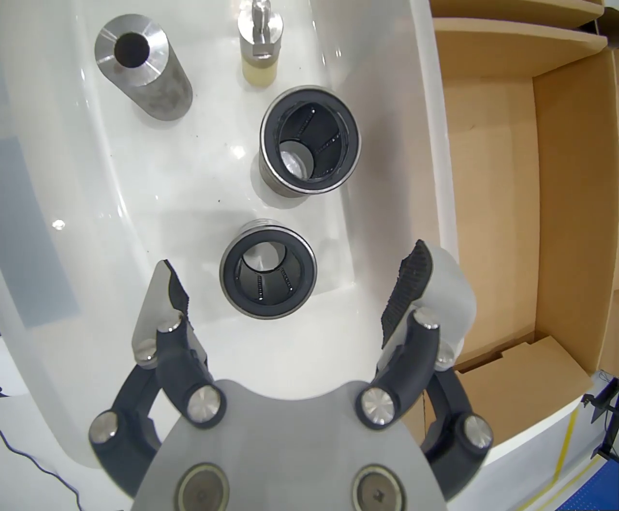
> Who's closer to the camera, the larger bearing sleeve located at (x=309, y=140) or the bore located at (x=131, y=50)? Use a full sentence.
From the camera's viewpoint, the closer of the larger bearing sleeve located at (x=309, y=140) and the bore located at (x=131, y=50) is the bore.
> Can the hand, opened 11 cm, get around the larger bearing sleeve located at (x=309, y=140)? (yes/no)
yes
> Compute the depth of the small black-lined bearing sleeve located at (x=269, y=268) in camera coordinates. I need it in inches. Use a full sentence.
The small black-lined bearing sleeve located at (x=269, y=268) lies at roughly 7.7 in from the camera.
